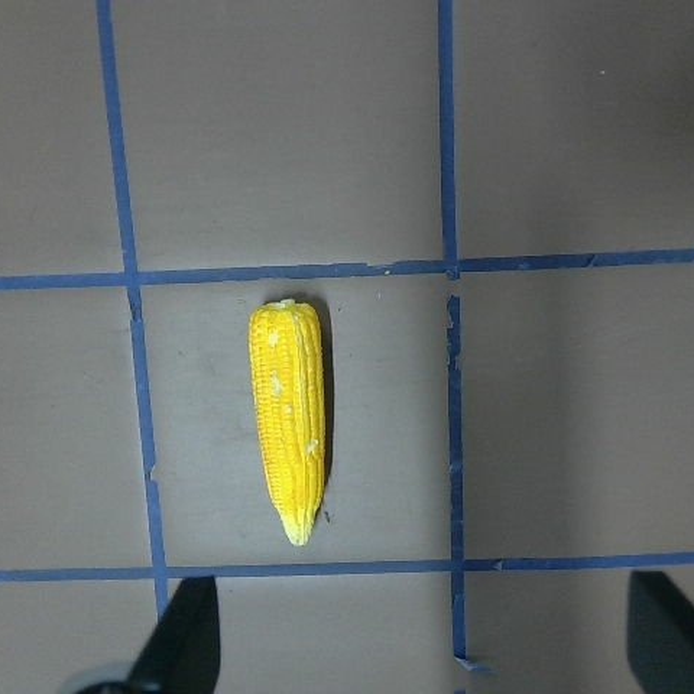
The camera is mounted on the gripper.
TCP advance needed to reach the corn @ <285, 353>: 0.305 m
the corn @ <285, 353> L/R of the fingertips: left
